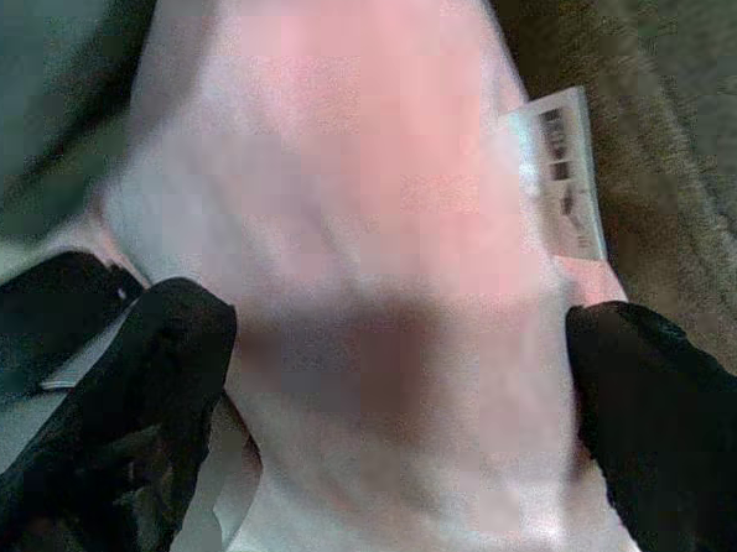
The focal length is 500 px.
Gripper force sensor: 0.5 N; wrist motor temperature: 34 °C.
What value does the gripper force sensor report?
The gripper force sensor reports 0.5 N.
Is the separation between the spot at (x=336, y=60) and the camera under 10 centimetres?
yes
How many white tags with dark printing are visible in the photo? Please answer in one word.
One
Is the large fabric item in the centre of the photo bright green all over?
No, the large fabric item in the centre is pale pink.
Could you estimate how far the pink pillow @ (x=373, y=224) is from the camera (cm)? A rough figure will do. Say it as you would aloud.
nine centimetres
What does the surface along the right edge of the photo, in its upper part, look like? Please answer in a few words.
A brown, fuzzy, fabric-like surface
